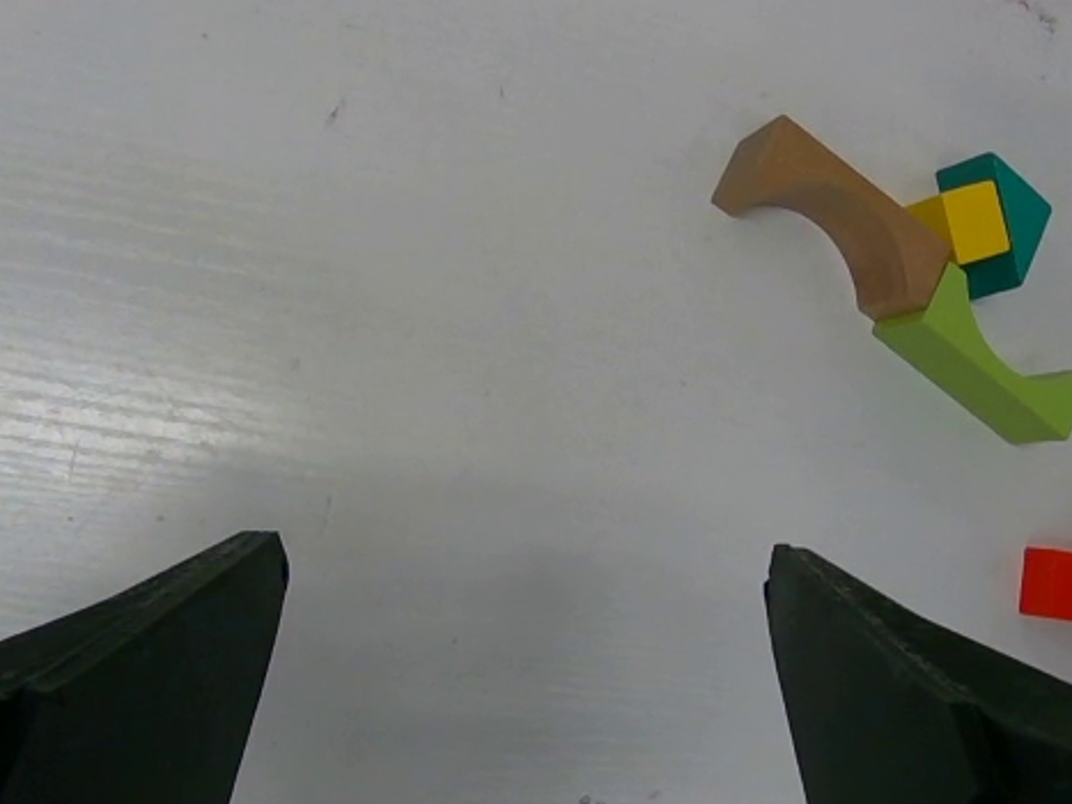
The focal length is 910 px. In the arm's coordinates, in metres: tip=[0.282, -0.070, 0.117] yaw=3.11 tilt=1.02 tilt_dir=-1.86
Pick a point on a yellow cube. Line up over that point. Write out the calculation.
Yellow cube: pixel (974, 226)
Going straight down, the gripper lands at: (387, 550)
Gap right in the image ≈ 0.187 m
Gap up in the image ≈ 0.108 m
Image right, in the arm's axes = (cos(yaw), sin(yaw)) = (cos(3.11), sin(3.11)) = (-1.000, 0.032)
Image up, in the arm's axes = (-sin(yaw), cos(yaw)) = (-0.032, -1.000)
Move = gap right · image right + gap up · image up = 0.187 · (-1.000, 0.032) + 0.108 · (-0.032, -1.000) = (-0.190, -0.102) m
New position = tip + move = (0.282, -0.070) + (-0.190, -0.102) = (0.092, -0.172) m
Distance to move = √((-0.190)² + (-0.102)²) = 0.216 m
Already lined up (within 0.02 m)? 0.216 ≥ 0.02, so no
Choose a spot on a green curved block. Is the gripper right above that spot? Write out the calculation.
Green curved block: pixel (983, 361)
Going straight down, the gripper lands at: (387, 550)
Gap right in the image ≈ 0.191 m
Gap up in the image ≈ 0.062 m
Image right, in the arm's axes = (cos(yaw), sin(yaw)) = (cos(3.11), sin(3.11)) = (-1.000, 0.032)
Image up, in the arm's axes = (-sin(yaw), cos(yaw)) = (-0.032, -1.000)
Move = gap right · image right + gap up · image up = 0.191 · (-1.000, 0.032) + 0.062 · (-0.032, -1.000) = (-0.193, -0.056) m
New position = tip + move = (0.282, -0.070) + (-0.193, -0.056) = (0.089, -0.126) m
Distance to move = √((-0.193)² + (-0.056)²) = 0.201 m
Lined up (within 0.02 m)? 0.201 ≥ 0.02, so no
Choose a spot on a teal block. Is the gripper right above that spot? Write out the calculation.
Teal block: pixel (1018, 187)
Going straight down, the gripper lands at: (387, 550)
Gap right in the image ≈ 0.206 m
Gap up in the image ≈ 0.124 m
Image right, in the arm's axes = (cos(yaw), sin(yaw)) = (cos(3.11), sin(3.11)) = (-1.000, 0.032)
Image up, in the arm's axes = (-sin(yaw), cos(yaw)) = (-0.032, -1.000)
Move = gap right · image right + gap up · image up = 0.206 · (-1.000, 0.032) + 0.124 · (-0.032, -1.000) = (-0.210, -0.117) m
New position = tip + move = (0.282, -0.070) + (-0.210, -0.117) = (0.072, -0.187) m
Distance to move = √((-0.210)² + (-0.117)²) = 0.240 m
Lined up (within 0.02 m)? 0.240 ≥ 0.02, so no
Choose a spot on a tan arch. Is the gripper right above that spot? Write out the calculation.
Tan arch: pixel (829, 212)
Going straight down, the gripper lands at: (387, 550)
Gap right in the image ≈ 0.139 m
Gap up in the image ≈ 0.110 m
Image right, in the arm's axes = (cos(yaw), sin(yaw)) = (cos(3.11), sin(3.11)) = (-1.000, 0.032)
Image up, in the arm's axes = (-sin(yaw), cos(yaw)) = (-0.032, -1.000)
Move = gap right · image right + gap up · image up = 0.139 · (-1.000, 0.032) + 0.110 · (-0.032, -1.000) = (-0.143, -0.106) m
New position = tip + move = (0.282, -0.070) + (-0.143, -0.106) = (0.139, -0.176) m
Distance to move = √((-0.143)² + (-0.106)²) = 0.178 m
Lined up (within 0.02 m)? 0.178 ≥ 0.02, so no
